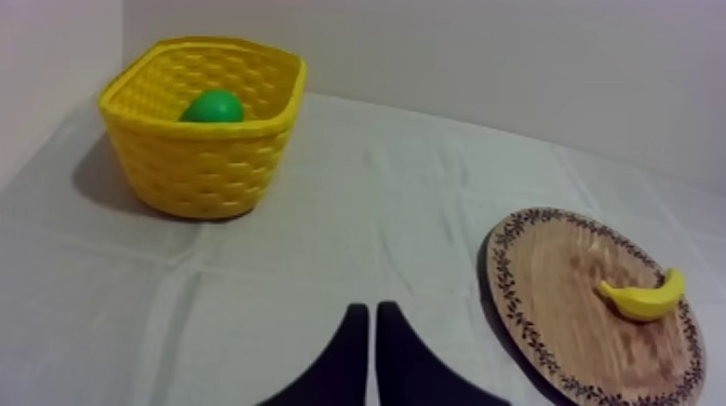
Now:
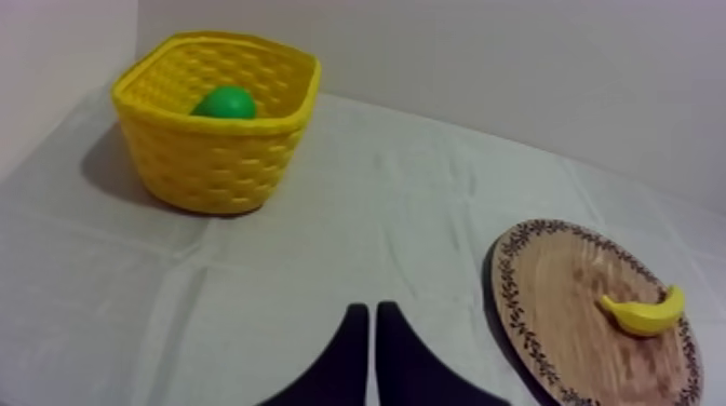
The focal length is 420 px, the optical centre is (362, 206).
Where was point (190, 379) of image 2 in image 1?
[189, 385]
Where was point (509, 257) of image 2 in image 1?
[504, 247]
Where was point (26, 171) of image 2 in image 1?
[18, 185]
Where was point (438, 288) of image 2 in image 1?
[433, 282]
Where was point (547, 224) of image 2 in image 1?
[541, 212]
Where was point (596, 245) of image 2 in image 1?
[592, 231]
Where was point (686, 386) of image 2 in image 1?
[689, 368]
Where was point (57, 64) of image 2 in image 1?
[44, 77]
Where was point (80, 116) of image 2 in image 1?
[70, 127]
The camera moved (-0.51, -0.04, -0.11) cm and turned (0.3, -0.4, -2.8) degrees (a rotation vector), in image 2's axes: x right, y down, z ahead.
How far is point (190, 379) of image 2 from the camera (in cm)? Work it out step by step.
Match in image 1: (189, 385)
Lens distortion: too large to triangulate
Depth ~ 24.9 cm
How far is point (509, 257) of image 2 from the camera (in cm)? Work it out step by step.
Match in image 1: (504, 247)
Lens distortion: too large to triangulate
Depth ~ 41.2 cm
